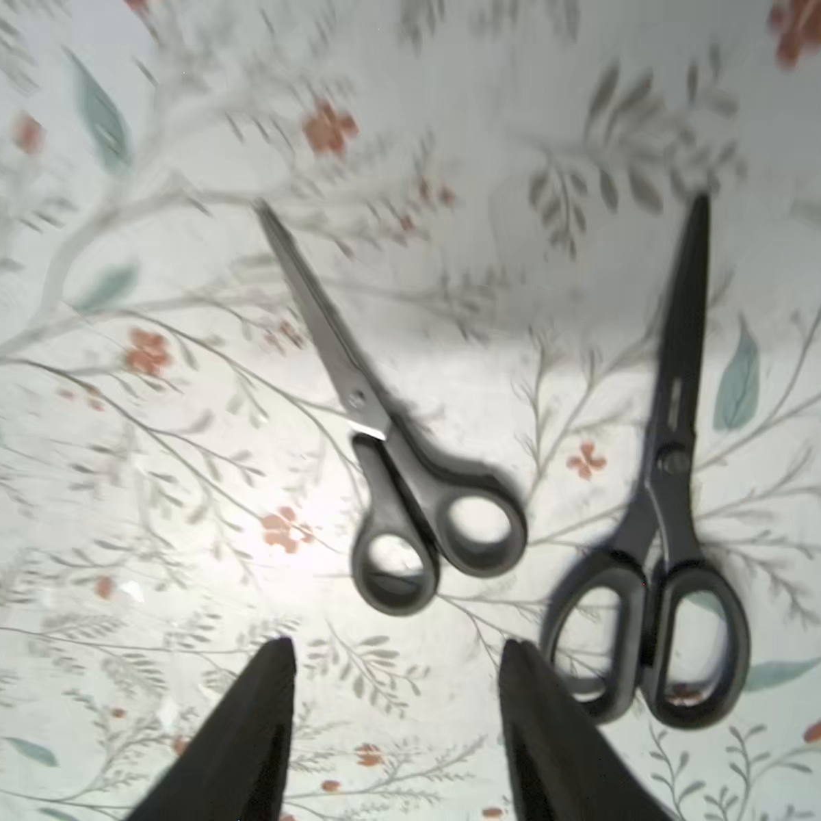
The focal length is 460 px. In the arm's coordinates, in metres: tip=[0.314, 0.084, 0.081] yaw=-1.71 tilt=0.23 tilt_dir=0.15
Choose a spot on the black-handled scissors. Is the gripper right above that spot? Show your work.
Black-handled scissors: pixel (652, 591)
Spot straight below the gripper: (418, 516)
Offset right in the image ≈ 0.080 m
Offset up in the image ≈ -0.023 m
Image right, in the arm's axes = (cos(yaw), sin(yaw)) = (cos(-1.71), sin(-1.71)) = (-0.139, -0.990)
Image up, in the arm's axes = (-sin(yaw), cos(yaw)) = (0.990, -0.139)
Move = offset right * image right + offset up * image up = 0.080 * (-0.139, -0.990) + (-0.023) * (0.990, -0.139) = (-0.034, -0.076) m
New position = tip + move = (0.314, 0.084) + (-0.034, -0.076) = (0.280, 0.008) m
Distance to move = sqrt((-0.034)^2 + (-0.076)^2) = 0.083 m
Lined up (within 0.02 m)? 0.083 >= 0.02, so no
